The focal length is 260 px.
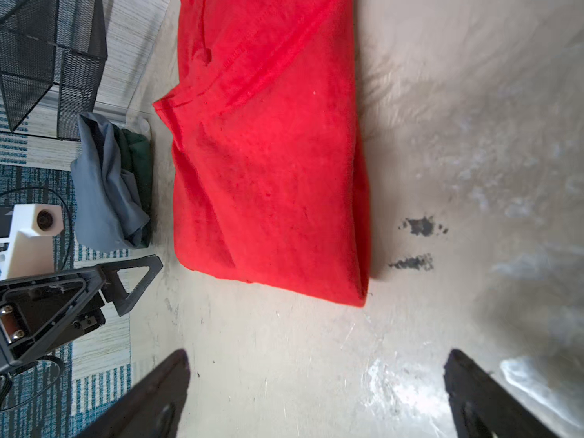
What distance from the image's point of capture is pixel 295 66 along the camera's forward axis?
0.167 meters

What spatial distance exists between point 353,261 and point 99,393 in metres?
0.814

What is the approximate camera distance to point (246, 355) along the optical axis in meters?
0.254

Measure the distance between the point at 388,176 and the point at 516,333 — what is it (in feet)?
0.274

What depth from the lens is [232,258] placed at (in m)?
0.222

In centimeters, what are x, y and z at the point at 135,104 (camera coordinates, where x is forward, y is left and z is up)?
(65.0, 36.2, 25.3)

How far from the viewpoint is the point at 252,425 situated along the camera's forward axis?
246 mm

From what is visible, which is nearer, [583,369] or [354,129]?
[583,369]

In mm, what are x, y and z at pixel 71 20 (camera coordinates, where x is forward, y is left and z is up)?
(499, 388, 331)

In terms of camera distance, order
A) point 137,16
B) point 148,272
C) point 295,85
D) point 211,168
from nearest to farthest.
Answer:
1. point 295,85
2. point 211,168
3. point 148,272
4. point 137,16

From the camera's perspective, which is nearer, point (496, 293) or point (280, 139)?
point (496, 293)

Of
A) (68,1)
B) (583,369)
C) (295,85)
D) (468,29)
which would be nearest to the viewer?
(583,369)

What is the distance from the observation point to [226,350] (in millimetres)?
284

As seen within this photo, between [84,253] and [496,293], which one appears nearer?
[496,293]

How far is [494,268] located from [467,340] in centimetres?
3.2

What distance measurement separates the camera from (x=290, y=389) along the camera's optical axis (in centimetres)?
20.3

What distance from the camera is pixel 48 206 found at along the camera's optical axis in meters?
0.319

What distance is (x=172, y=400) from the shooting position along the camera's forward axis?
89mm

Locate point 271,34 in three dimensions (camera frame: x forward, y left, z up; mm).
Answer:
(182, 13, 120)

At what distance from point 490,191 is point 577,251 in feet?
0.108

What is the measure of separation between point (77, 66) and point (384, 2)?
0.466m

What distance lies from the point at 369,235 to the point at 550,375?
87mm

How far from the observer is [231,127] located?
226mm
